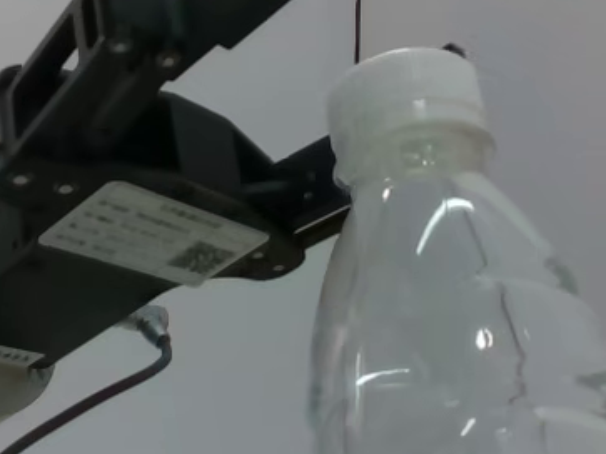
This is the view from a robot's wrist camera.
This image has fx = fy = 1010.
Please tell me the depth of the spot at (x=272, y=396) as seen from the camera.
Answer:
About 85 cm.
Tell me how far into the scene the spot at (x=284, y=326) sits, measured from the camera.
Answer:
Depth: 86 cm.
Work out how far the spot at (x=221, y=104) is from the camera's viewpoint.
Answer:
85 cm.
Need depth of the spot at (x=389, y=7) from the camera.
Answer:
Approximately 86 cm.
Please give distance of the spot at (x=279, y=406) from the spot at (x=221, y=104).
Answer:
About 26 cm apart.
At what distance from the camera does the spot at (x=151, y=408) appear?
Answer:
I'd estimate 81 cm.
